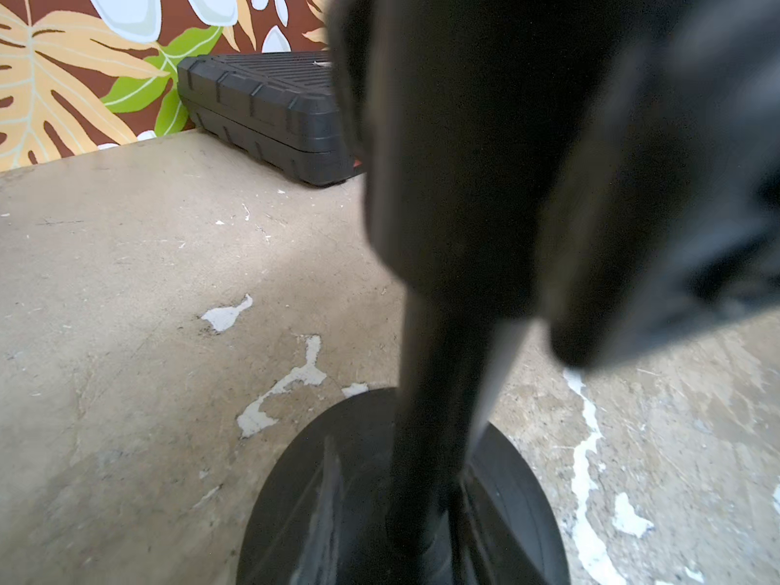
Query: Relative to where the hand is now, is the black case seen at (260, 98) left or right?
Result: For the black case seen at (260, 98), it's left.
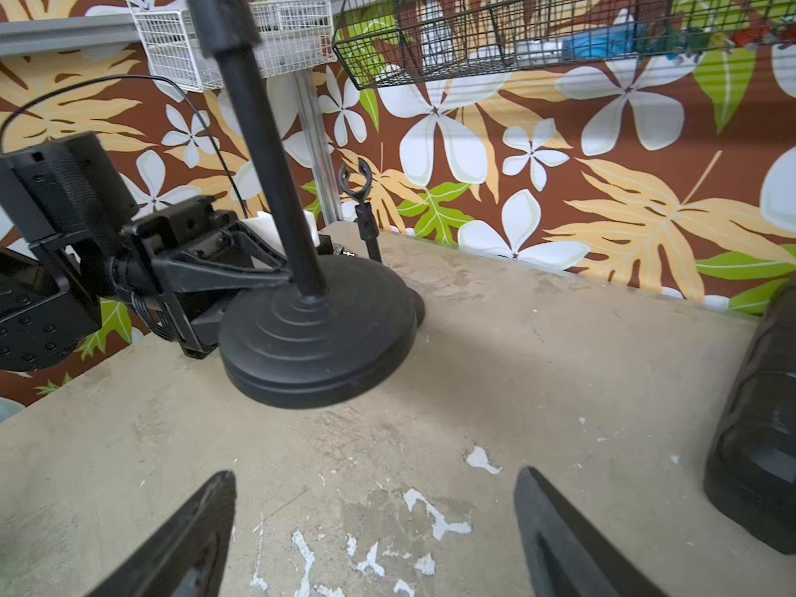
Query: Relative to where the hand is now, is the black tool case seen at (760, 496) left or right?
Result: For the black tool case seen at (760, 496), it's right.
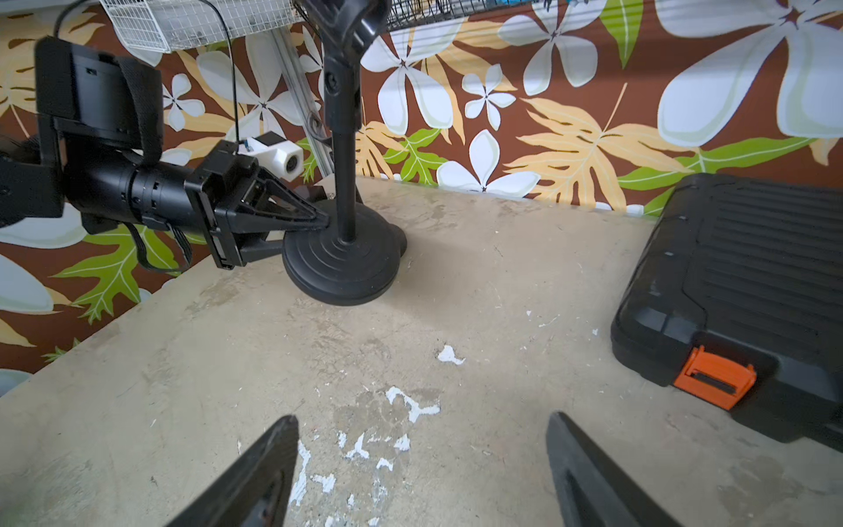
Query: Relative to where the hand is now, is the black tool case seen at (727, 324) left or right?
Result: For the black tool case seen at (727, 324), it's right.
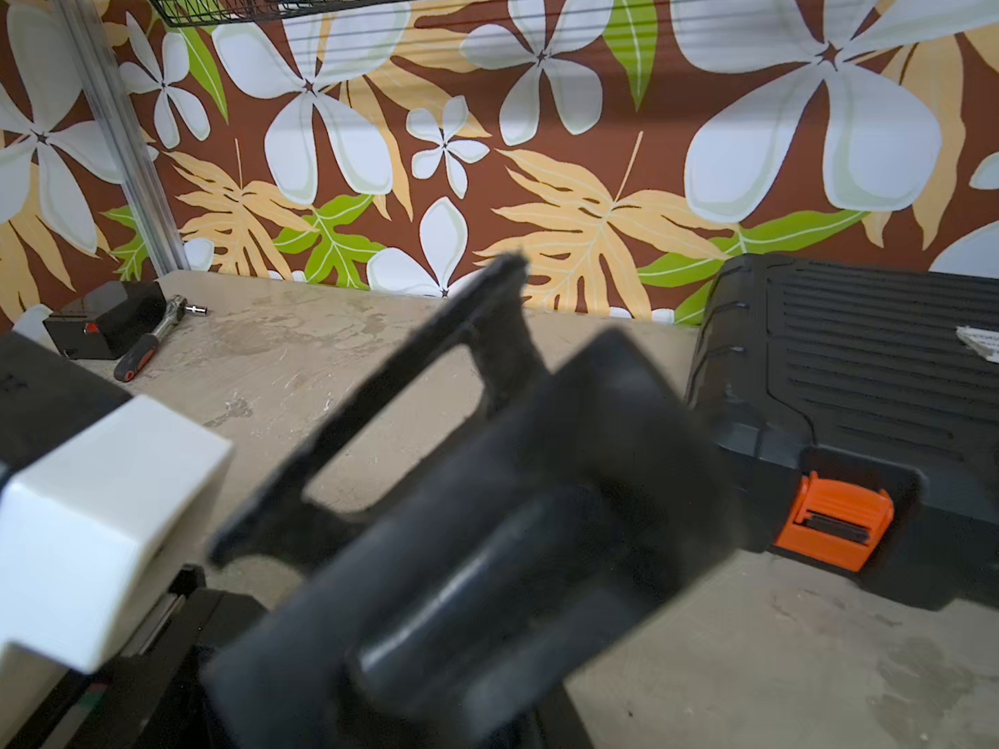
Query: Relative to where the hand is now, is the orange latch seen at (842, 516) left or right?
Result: For the orange latch seen at (842, 516), it's right.
